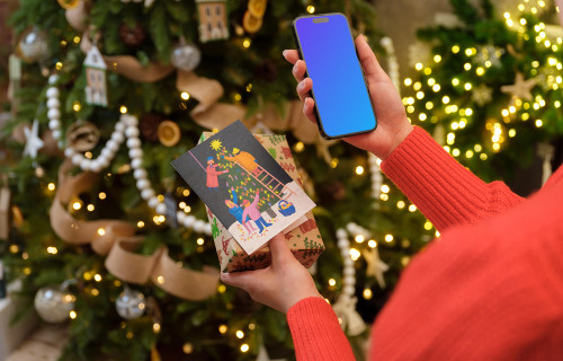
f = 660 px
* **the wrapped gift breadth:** 0.143 m
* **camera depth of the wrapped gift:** 0.773 m
